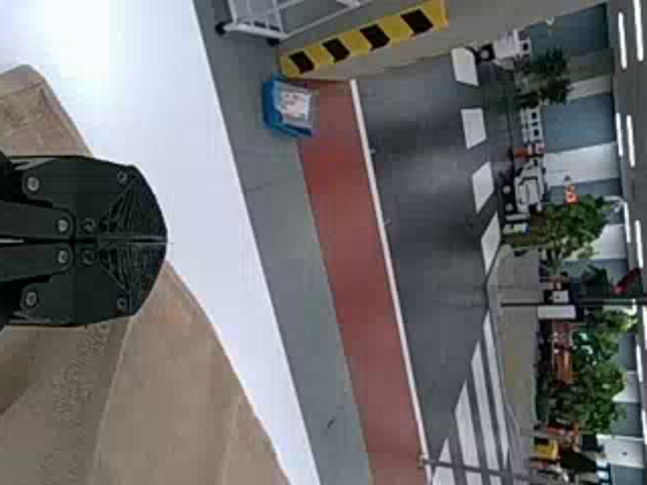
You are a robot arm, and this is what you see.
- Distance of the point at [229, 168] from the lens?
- 20.3 in
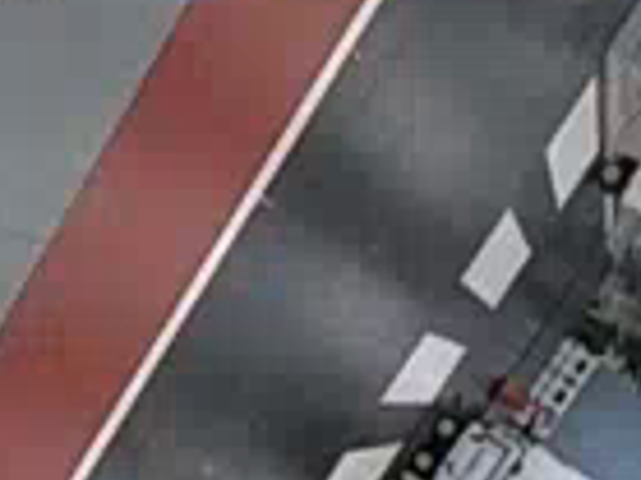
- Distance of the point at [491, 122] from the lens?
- 194.7 in
